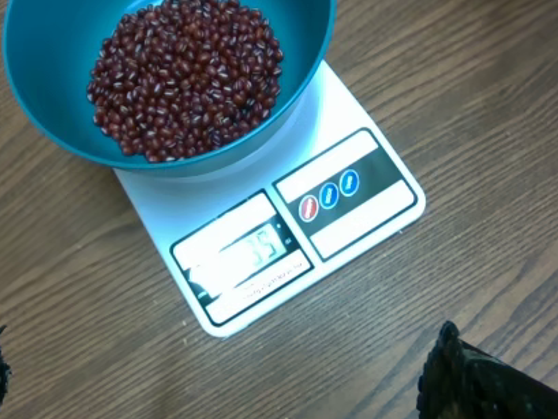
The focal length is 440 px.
**What's the camera's distance to point x=104, y=103?**
25.5 cm

**Depth to the small flat white square scale near x=363, y=213, please.**
27.0 cm

**Does point x=369, y=202 fall at a range of less than 50 cm from the camera? Write 1 for yes and 0 for no.**
1

